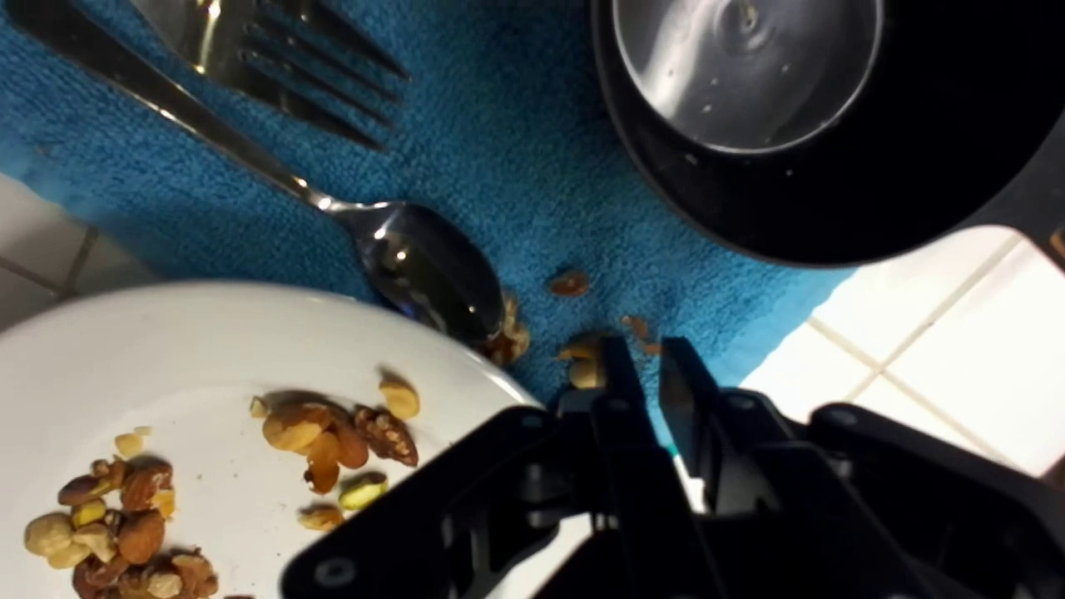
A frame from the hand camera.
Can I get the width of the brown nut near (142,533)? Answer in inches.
approximately 0.7 inches
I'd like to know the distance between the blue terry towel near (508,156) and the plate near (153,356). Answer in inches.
approximately 4.3 inches
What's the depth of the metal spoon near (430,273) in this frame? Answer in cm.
approximately 16.8 centimetres
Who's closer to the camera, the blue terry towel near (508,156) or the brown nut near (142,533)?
the blue terry towel
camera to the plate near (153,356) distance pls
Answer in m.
approximately 0.163 metres
